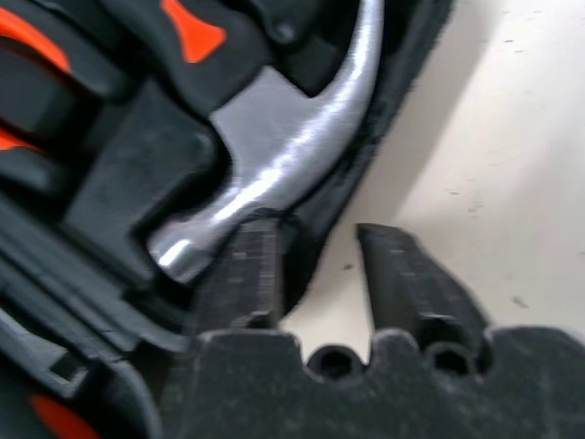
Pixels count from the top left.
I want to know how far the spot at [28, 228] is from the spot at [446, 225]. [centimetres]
Approximately 12 cm.
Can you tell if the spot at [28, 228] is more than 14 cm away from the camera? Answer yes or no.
no
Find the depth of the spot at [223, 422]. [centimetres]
Maybe 5 cm.
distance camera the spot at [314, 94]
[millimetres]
I'd estimate 111 mm.
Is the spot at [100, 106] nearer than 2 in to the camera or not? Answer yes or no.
no
